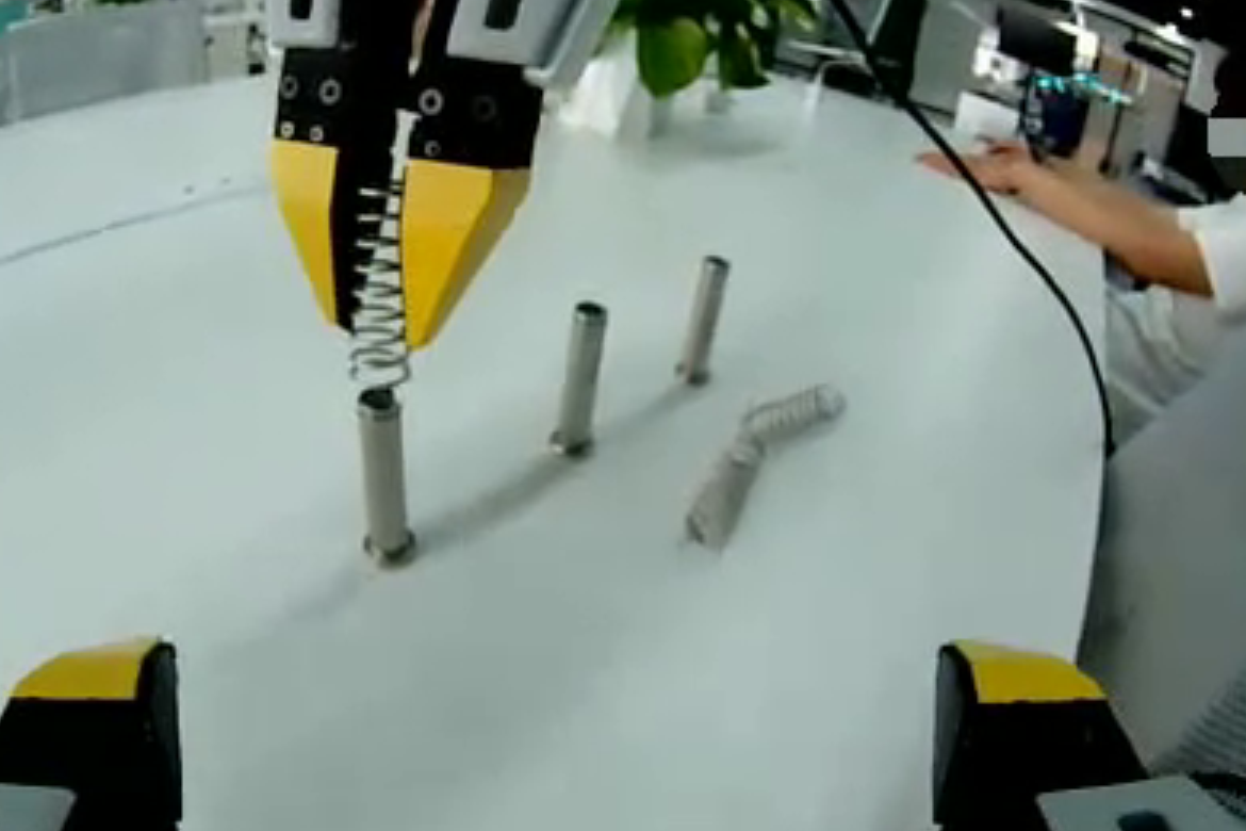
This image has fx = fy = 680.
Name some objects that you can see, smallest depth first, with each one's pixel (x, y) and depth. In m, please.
1. metal post: [388, 538]; 0.190 m
2. metal post: [573, 436]; 0.245 m
3. metal post: [714, 273]; 0.273 m
4. black monitor: [1023, 36]; 3.384 m

